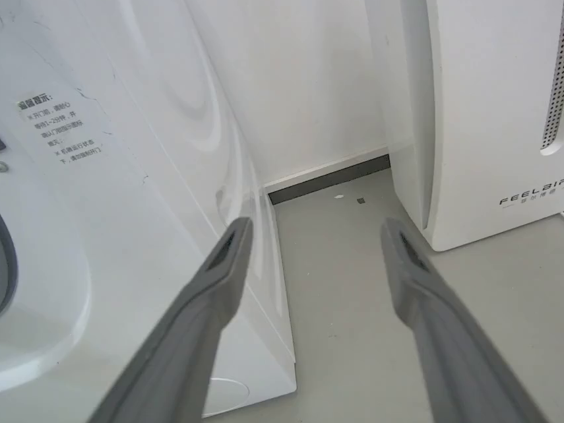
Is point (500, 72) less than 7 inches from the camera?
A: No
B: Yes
A

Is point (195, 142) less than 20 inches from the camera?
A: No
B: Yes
B

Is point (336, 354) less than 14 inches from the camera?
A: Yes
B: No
B

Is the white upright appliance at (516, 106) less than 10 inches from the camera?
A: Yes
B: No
B

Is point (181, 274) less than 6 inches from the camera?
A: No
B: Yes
A

